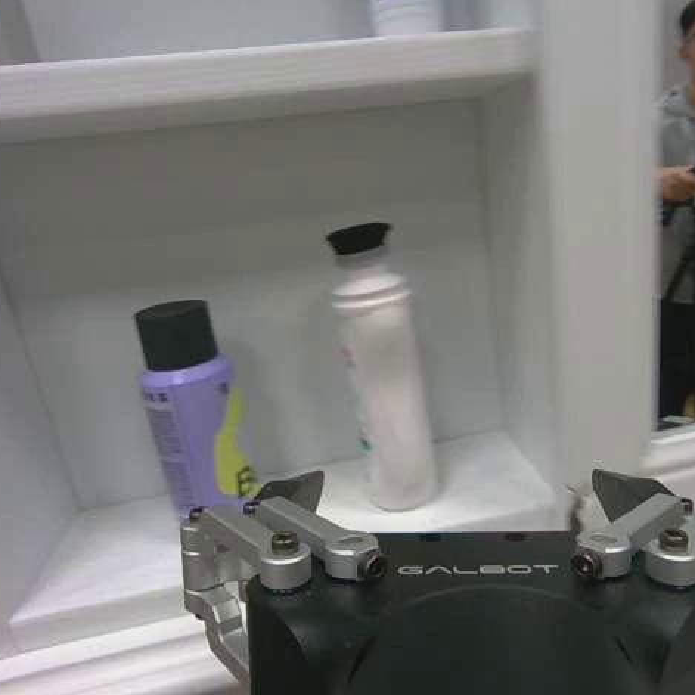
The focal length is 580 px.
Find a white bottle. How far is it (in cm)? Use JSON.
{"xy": [372, 300], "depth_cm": 26.9}
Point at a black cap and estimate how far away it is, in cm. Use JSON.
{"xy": [176, 332], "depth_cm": 26.1}
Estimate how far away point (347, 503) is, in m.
0.32
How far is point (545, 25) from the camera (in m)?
0.23
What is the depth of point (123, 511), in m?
0.33
